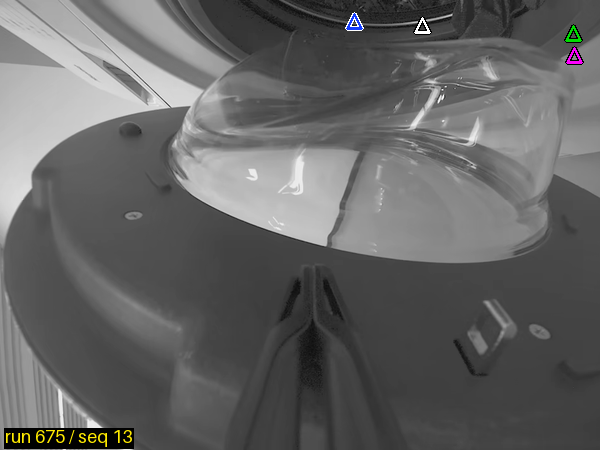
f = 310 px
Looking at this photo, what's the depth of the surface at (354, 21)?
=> Maybe 34.7 centimeters.
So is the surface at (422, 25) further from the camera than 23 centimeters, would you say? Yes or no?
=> yes
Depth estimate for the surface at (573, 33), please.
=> Close to 24.3 centimeters.
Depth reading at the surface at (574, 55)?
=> The depth is 25.9 centimeters.
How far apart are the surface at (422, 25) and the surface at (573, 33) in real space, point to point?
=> Approximately 15.0 centimeters.
